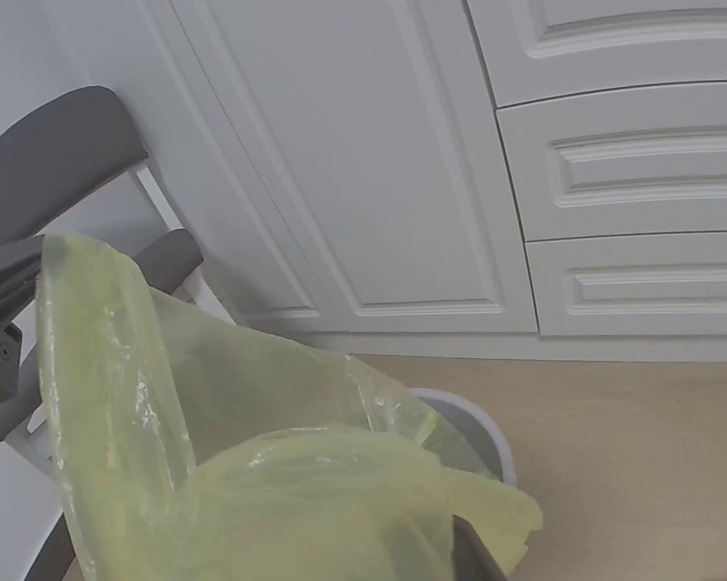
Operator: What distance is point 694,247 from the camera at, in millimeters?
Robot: 345mm
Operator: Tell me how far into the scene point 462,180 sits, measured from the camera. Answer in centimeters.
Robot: 46.1cm
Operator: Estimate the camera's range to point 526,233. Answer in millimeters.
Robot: 461mm
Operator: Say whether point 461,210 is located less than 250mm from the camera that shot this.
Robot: no
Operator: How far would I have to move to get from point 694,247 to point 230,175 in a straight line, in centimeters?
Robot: 73.1cm
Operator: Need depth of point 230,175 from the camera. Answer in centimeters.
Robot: 64.2cm
